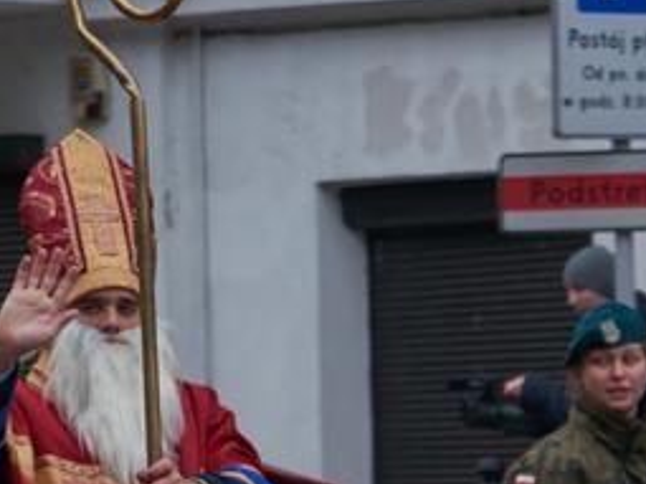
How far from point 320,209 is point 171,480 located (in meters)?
16.0

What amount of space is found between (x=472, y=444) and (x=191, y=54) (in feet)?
7.24

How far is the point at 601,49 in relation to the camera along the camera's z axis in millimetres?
18785

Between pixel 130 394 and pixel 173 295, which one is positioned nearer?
pixel 130 394

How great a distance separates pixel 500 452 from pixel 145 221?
16120mm

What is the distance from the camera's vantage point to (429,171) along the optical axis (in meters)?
27.5

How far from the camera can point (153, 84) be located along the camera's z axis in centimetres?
2880

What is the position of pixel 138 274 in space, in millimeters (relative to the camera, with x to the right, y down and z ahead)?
(-377, 67, 12730)

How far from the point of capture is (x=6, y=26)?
2977cm

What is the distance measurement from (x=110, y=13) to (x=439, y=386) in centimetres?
229

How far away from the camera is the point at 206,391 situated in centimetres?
1367

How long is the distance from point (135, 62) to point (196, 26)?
40cm

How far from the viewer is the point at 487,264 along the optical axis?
28223 mm

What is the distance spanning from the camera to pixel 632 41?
62.0 feet

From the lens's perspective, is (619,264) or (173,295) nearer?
(619,264)

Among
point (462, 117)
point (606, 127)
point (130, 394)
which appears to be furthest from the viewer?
point (462, 117)

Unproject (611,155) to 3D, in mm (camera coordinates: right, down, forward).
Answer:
(879, -262, 19030)

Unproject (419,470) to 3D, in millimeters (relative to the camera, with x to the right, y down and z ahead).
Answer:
(445, 1053, 28861)

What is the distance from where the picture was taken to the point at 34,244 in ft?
42.4

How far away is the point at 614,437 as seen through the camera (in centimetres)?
1669

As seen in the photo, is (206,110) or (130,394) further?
(206,110)

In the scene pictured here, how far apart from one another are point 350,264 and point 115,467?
51.4 ft

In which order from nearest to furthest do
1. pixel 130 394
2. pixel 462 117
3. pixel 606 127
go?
pixel 130 394 → pixel 606 127 → pixel 462 117
